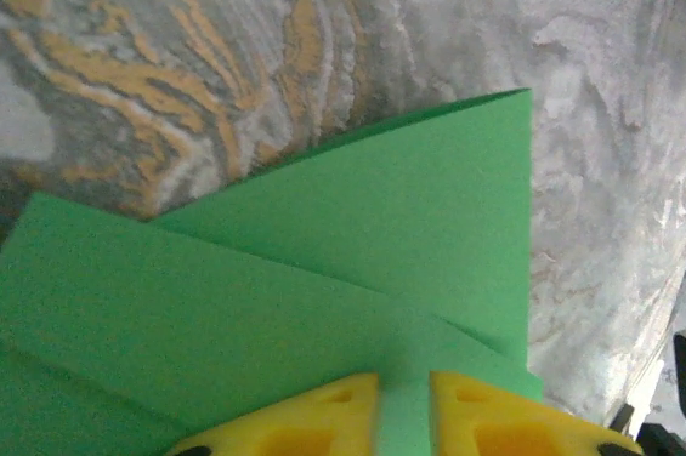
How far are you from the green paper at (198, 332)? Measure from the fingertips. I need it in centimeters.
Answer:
4.6 centimeters
